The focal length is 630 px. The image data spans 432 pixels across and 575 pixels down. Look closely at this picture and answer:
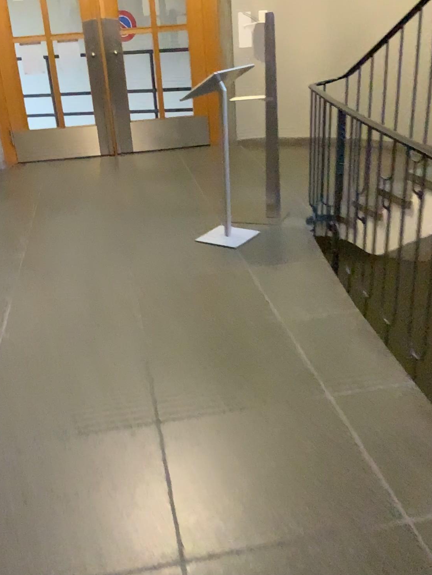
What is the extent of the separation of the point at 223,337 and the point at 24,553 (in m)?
1.39

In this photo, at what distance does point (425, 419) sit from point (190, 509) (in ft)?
3.10

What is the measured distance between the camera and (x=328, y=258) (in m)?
3.71

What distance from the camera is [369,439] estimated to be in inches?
88.0

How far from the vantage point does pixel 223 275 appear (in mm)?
3624

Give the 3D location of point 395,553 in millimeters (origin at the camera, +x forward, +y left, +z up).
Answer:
(1775, -508, -753)

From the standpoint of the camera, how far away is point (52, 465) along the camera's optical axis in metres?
2.19

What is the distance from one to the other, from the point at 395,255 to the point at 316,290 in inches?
28.2

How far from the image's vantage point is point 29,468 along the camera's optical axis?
7.17 ft

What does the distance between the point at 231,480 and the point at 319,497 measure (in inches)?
11.5

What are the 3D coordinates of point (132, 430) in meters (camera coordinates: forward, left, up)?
(2.36, 0.32, -0.54)

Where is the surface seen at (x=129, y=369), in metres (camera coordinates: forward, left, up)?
(2.76, 0.38, -0.36)

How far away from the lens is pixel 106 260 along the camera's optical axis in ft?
12.9

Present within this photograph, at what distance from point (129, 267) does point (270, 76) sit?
1.54 m

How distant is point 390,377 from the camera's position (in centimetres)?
258

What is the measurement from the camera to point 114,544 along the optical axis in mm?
1856

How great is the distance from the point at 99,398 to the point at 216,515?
2.70 ft

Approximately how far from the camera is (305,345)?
2857 millimetres
